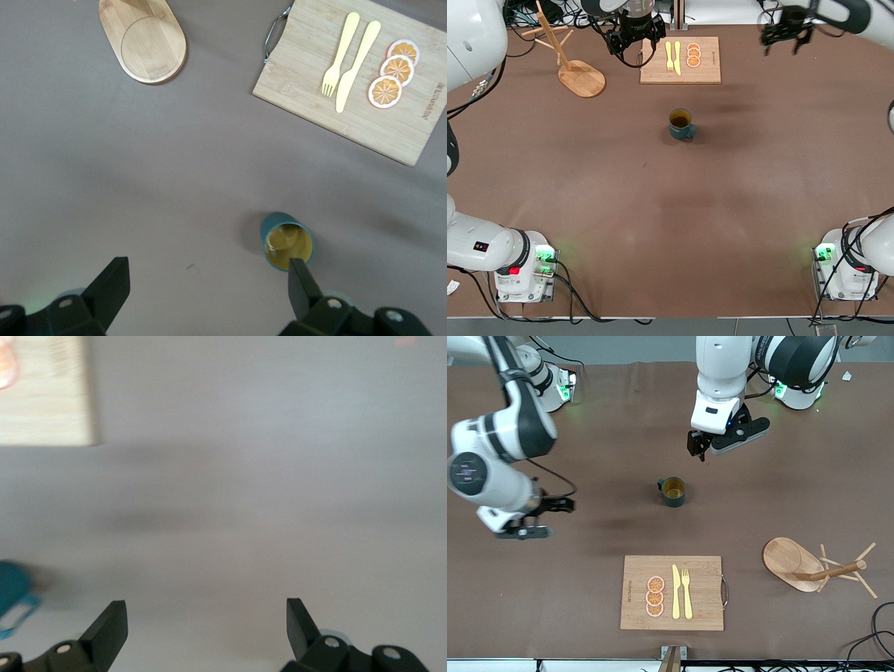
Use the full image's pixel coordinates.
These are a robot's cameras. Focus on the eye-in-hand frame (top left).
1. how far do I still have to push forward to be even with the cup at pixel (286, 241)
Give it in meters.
~0.353 m
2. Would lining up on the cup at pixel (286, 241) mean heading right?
yep
